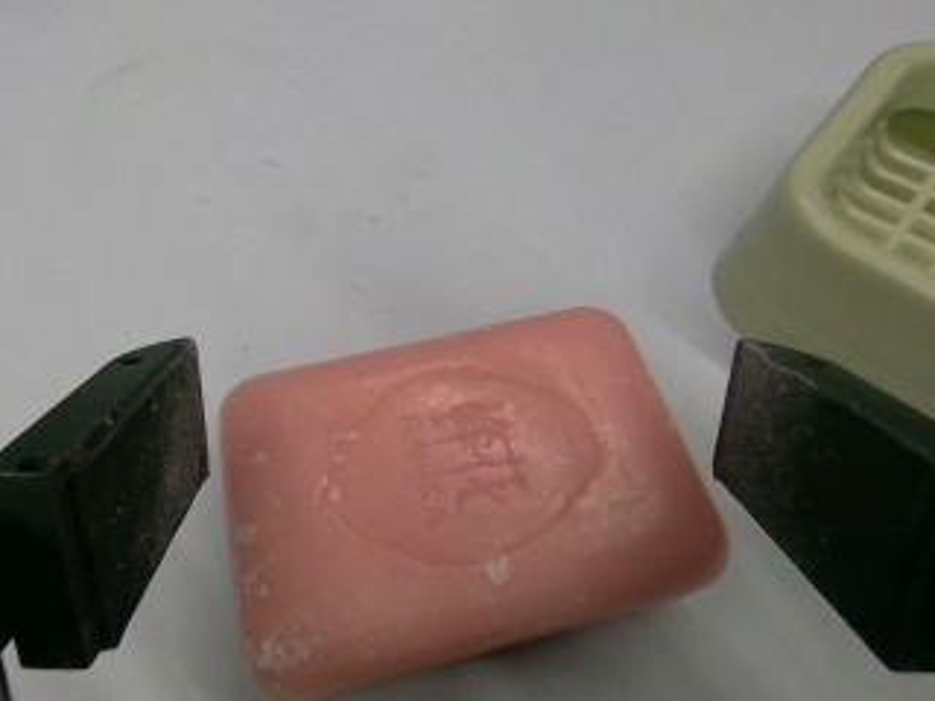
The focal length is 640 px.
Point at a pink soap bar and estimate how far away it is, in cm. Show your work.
Position in the image: (471, 509)
Endpoints: (231, 551), (675, 433)
Apparent size = √((675 - 231)² + (551 - 433)²) = 459 px
Real size ≈ 7.2 cm
Depth = focal length · real size / apparent size = 640 · 7.2 / 459 = 10.0 cm
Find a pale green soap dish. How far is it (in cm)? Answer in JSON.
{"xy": [872, 273], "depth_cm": 11.8}
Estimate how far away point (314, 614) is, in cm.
9.7
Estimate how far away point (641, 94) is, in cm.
19.5
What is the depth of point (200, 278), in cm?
15.9
